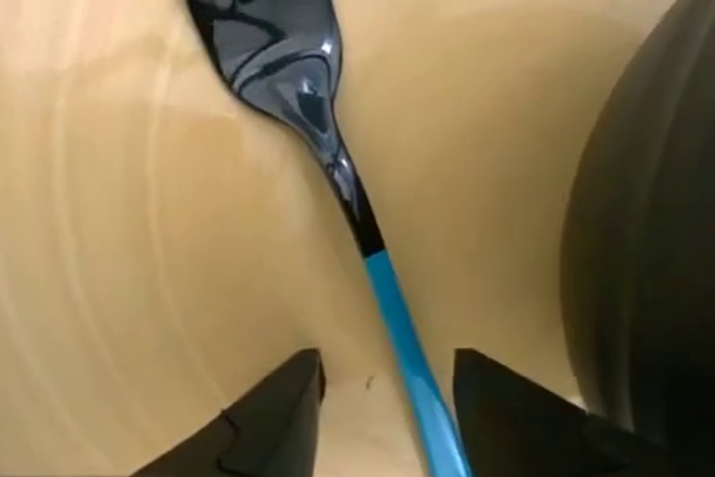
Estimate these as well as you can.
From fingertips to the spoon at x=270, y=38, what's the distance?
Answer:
3 inches
